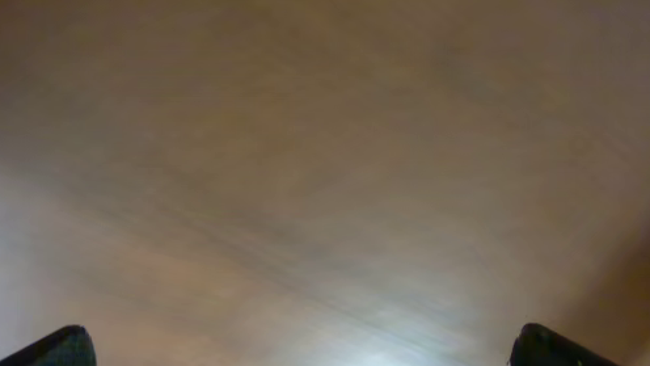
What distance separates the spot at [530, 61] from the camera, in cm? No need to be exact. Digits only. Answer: 25
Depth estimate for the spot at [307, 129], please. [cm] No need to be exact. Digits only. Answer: 24
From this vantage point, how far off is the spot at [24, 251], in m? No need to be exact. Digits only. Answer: 0.23
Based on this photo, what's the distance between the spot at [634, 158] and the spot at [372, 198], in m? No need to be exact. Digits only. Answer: 0.17
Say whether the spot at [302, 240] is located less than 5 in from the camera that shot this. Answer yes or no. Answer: no
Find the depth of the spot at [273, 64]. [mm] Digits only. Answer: 230
